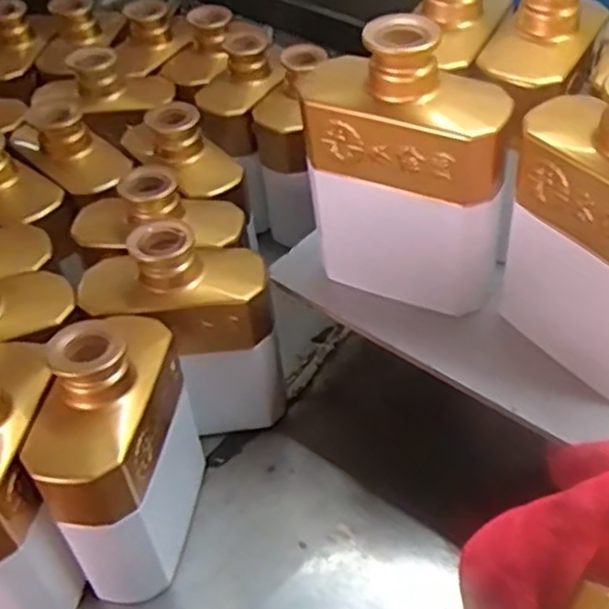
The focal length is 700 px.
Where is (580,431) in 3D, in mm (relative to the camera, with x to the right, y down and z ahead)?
(153, 71, 366)

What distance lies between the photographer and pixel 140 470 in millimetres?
374

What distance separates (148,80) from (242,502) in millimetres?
361

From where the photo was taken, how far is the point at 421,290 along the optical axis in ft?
1.37

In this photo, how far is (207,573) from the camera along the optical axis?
1.463ft

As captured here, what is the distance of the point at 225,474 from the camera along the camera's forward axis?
50.0cm

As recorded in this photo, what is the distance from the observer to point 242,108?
0.59 m

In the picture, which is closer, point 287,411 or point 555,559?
point 555,559

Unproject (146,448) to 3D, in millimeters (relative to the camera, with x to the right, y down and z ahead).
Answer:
(-80, 76, 380)

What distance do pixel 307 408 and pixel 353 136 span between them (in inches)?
9.59

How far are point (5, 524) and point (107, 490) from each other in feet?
0.15

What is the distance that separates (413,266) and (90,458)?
0.20 meters

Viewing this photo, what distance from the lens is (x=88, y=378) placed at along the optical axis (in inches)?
14.33

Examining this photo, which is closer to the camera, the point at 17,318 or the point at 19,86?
the point at 17,318

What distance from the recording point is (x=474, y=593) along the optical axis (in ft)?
1.16

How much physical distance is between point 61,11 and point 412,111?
41.4 centimetres

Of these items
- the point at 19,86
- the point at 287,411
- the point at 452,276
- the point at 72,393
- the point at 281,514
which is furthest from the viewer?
the point at 19,86

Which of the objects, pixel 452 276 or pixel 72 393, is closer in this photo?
pixel 72 393

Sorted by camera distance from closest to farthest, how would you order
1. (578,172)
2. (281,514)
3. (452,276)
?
(578,172)
(452,276)
(281,514)

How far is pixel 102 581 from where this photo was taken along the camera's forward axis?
43.5cm

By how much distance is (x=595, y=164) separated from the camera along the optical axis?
29.8cm

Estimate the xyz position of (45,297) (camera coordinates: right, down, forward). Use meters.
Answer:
(-0.151, -0.004, 0.444)

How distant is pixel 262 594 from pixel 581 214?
293mm
